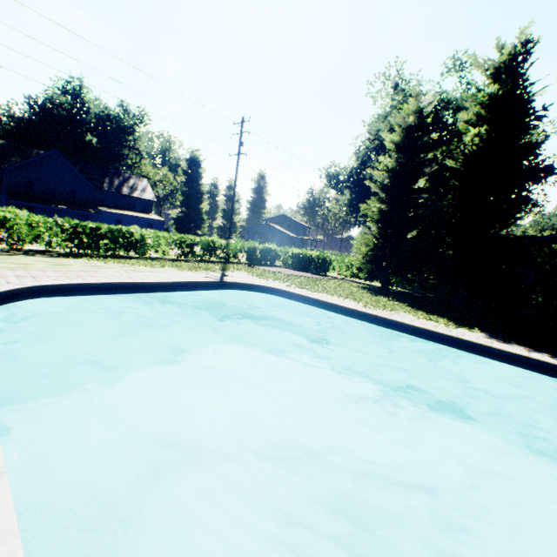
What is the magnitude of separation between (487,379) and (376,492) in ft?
16.3

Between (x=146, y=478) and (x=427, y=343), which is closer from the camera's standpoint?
(x=146, y=478)

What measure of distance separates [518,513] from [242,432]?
5.82 m

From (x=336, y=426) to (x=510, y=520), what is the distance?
12.1 ft

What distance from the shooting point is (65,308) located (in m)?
8.46

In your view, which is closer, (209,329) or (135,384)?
(135,384)

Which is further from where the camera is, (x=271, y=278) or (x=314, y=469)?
(x=271, y=278)

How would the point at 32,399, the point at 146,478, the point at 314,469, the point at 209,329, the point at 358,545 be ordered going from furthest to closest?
the point at 209,329, the point at 32,399, the point at 314,469, the point at 146,478, the point at 358,545

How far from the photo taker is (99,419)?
6953 millimetres

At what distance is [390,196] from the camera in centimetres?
1783

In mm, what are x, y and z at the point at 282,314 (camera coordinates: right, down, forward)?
(182, 1683, 12977)

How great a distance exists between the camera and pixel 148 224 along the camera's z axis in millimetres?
48375

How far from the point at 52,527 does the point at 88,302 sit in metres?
6.12

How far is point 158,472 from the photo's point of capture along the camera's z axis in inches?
218

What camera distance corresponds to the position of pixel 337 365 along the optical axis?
11.2 meters

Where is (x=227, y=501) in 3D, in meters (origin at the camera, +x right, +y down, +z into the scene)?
(-0.92, 4.04, 5.04)

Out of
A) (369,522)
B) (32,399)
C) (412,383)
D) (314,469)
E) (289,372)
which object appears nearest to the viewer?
(369,522)

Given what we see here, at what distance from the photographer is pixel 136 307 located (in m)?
10.1

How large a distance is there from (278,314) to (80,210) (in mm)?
41236

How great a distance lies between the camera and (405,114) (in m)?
17.3

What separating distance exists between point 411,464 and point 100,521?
626cm

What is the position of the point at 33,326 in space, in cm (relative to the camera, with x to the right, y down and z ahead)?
(-683, 135, 777)

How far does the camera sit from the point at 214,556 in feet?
13.5
